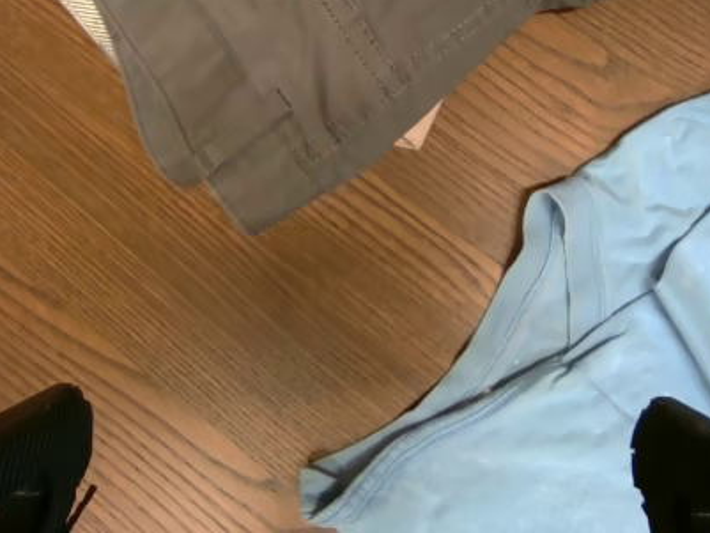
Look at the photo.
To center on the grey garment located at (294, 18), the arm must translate left.
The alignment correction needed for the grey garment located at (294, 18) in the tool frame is 3.0 centimetres to the left and 4.0 centimetres up.
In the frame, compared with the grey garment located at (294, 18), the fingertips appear lower.
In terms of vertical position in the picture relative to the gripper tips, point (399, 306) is further up.
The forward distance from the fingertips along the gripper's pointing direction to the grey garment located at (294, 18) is 18.2 centimetres.
